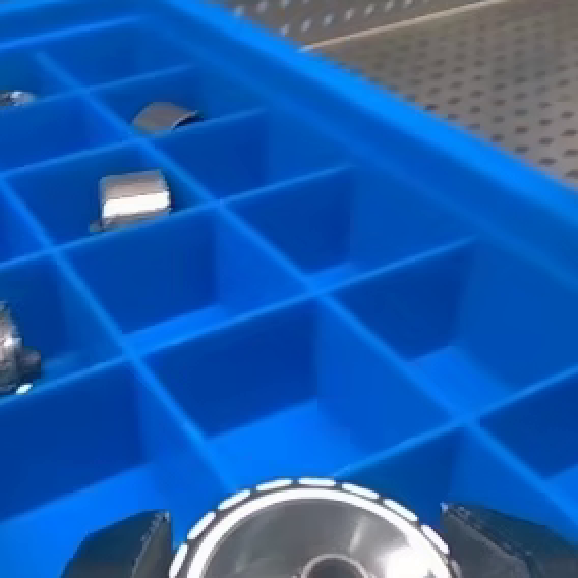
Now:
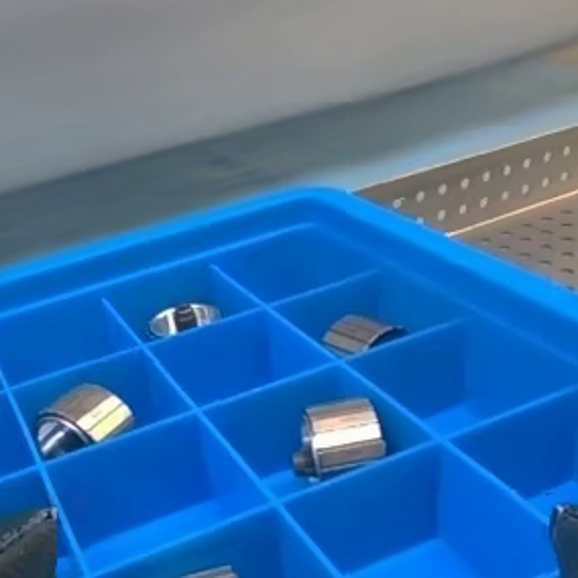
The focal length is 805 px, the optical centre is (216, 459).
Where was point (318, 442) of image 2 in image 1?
[110, 208]
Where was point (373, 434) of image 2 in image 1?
[162, 203]
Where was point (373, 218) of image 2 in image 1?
[200, 11]
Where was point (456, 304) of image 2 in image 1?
[260, 92]
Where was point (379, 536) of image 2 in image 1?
[158, 294]
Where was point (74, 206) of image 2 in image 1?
out of view
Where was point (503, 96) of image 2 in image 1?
out of view
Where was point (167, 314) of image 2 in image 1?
out of view
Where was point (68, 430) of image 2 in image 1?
out of view
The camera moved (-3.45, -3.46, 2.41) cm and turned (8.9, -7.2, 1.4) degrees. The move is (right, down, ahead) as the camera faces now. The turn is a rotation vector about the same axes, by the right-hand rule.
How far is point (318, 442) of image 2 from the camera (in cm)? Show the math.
Match in image 1: (110, 208)
Lens distortion: small
With the camera's turn undone = (110, 208) rotated by (-8.9, 7.2, -1.4) degrees = (210, 343)
Shift in x = 210 - 318 = -108 px
Pixels from centre = 210 - 216 = -6 px
Depth = (focal length * move right - pixels from centre * move ahead) / shift = (805 * (-3.45) - (-6) * 2.41) / (-108) = (-2777.25 - (-14.46)) / (-108) = -2762.79 / (-108) = 25.6 cm
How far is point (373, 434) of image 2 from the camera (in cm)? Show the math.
Match in image 1: (162, 203)
Lens distortion: small
With the camera's turn undone = (162, 203) rotated by (-8.9, 7.2, -1.4) degrees = (259, 336)
Shift in x = 259 - 373 = -114 px
Pixels from centre = 259 - 216 = 43 px
Depth = (focal length * move right - pixels from centre * move ahead) / shift = (805 * (-3.45) - 43 * 2.41) / (-114) = (-2777.25 - 103.63) / (-114) = -2880.88 / (-114) = 25.3 cm
